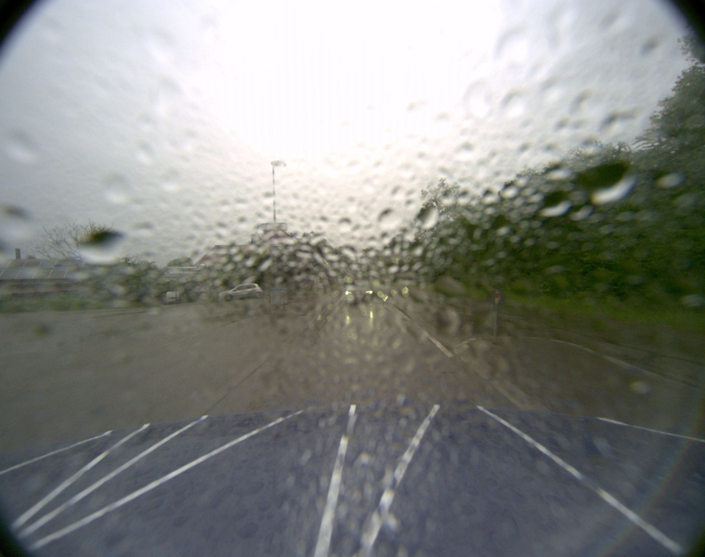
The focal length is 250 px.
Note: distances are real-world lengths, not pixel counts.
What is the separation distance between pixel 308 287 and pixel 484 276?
63.8 feet

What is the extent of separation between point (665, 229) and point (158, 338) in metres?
16.7

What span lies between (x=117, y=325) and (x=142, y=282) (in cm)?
1435

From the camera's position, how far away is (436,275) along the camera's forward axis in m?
29.1

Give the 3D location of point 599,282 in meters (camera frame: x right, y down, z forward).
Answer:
(9.47, 0.07, 9.53)

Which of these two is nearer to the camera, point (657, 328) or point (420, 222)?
point (657, 328)

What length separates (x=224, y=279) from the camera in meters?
24.2

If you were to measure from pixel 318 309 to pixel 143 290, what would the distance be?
59.9ft

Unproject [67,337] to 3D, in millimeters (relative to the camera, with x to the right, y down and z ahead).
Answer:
(-8675, 1701, 7487)

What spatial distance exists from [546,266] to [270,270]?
24.8m

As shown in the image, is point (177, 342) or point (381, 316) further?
point (381, 316)

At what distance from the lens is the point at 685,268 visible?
6.84 meters

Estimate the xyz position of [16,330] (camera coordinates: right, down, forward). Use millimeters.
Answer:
(-11420, 1678, 8373)

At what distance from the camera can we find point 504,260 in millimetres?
14807

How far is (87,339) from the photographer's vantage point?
7196mm

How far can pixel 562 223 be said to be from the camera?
12.3 meters

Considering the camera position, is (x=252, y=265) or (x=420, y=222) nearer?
(x=252, y=265)

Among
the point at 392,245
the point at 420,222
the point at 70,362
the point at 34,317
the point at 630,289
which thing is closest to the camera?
the point at 70,362

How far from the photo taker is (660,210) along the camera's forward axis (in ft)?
28.6

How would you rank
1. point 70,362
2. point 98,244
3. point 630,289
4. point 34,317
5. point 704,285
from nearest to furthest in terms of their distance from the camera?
point 70,362, point 704,285, point 630,289, point 34,317, point 98,244

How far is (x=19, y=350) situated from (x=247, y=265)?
22.3 metres

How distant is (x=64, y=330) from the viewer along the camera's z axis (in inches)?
334

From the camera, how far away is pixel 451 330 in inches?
289
